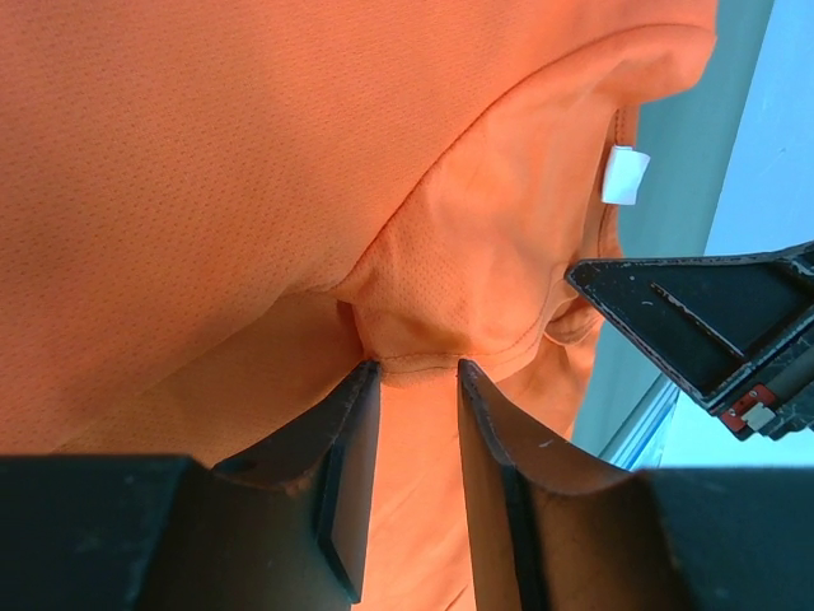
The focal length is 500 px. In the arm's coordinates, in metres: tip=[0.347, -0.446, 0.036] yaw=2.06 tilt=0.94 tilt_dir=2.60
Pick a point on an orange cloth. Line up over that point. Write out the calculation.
Orange cloth: pixel (255, 153)
Where the gripper would land: (416, 370)
Gap right in the picture ≈ -0.040 m
Gap up in the picture ≈ 0.067 m
Picture right, in the arm's axes = (cos(yaw), sin(yaw)) = (cos(2.06), sin(2.06)) = (-0.470, 0.883)
Picture up, in the arm's axes = (-sin(yaw), cos(yaw)) = (-0.883, -0.470)
Move = gap right · picture right + gap up · picture up = -0.040 · (-0.470, 0.883) + 0.067 · (-0.883, -0.470) = (-0.040, -0.067) m
Target = tip + move = (0.347, -0.446) + (-0.040, -0.067) = (0.307, -0.513) m
Distance to move = √((-0.040)² + (-0.067)²) = 0.078 m
Lined up before the move (within 0.02 m)? 0.078 ≥ 0.02, so no
